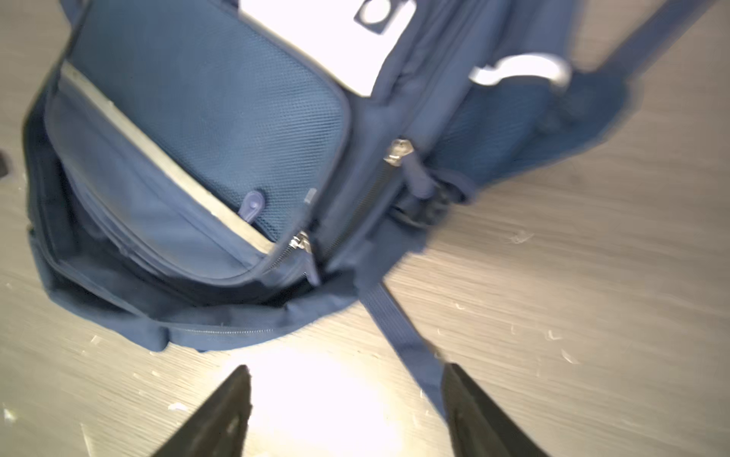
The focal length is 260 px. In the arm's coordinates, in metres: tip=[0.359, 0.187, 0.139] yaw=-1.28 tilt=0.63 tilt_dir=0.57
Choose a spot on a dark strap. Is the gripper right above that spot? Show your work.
Dark strap: at (399, 337)
Where the gripper would land: (385, 316)
Offset right in the picture ≈ 0.011 m
Offset up in the picture ≈ -0.015 m
Picture right, in the arm's axes = (cos(yaw), sin(yaw)) = (cos(-1.28), sin(-1.28)) = (0.287, -0.958)
Picture up, in the arm's axes = (-sin(yaw), cos(yaw)) = (0.958, 0.287)
Move = offset right × picture right + offset up × picture up = 0.011 × (0.287, -0.958) + (-0.015) × (0.958, 0.287) = (-0.011, -0.015) m
New position = tip + move = (0.359, 0.187) + (-0.011, -0.015) = (0.348, 0.172) m
Distance to move = √((-0.011)² + (-0.015)²) = 0.019 m
Lined up (within 0.02 m)? 0.019 < 0.02, so yes
